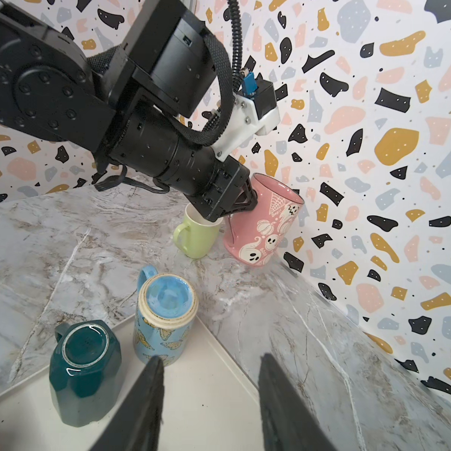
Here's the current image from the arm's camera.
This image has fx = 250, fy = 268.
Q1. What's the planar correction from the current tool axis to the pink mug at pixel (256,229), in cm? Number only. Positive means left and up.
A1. [-6.9, -8.7]

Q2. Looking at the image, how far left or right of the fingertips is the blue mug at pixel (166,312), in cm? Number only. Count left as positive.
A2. 5.7

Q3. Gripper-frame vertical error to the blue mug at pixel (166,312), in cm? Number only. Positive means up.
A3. -15.8

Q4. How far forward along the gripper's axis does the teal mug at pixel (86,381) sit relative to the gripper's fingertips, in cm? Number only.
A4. 10.7

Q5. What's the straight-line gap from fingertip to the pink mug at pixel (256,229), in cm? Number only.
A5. 28.8

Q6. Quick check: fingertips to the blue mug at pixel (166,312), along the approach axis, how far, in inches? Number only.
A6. 7.3

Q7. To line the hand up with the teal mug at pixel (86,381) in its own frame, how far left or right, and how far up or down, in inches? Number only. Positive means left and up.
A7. [5.1, -6.7]

